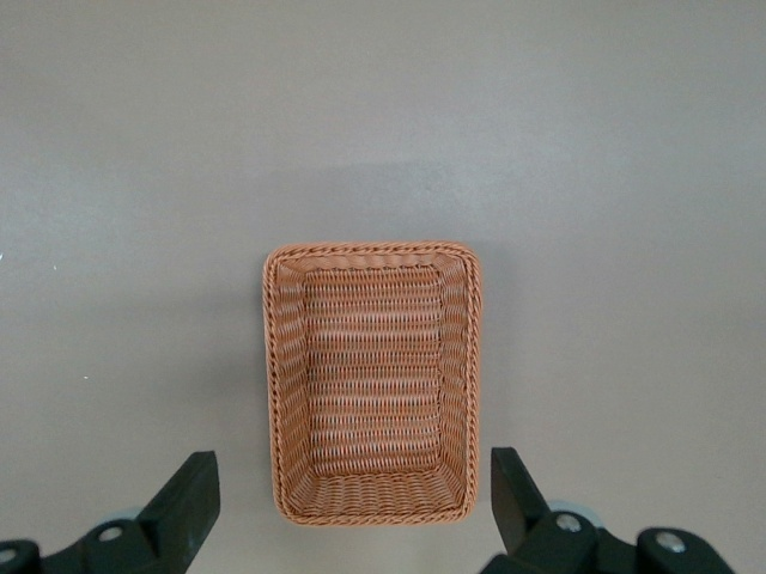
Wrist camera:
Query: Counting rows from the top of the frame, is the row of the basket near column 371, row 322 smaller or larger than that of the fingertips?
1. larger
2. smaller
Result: 2. smaller
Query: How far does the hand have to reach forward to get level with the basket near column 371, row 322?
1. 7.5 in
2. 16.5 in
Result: 2. 16.5 in
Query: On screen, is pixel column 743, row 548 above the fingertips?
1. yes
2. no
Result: 2. no
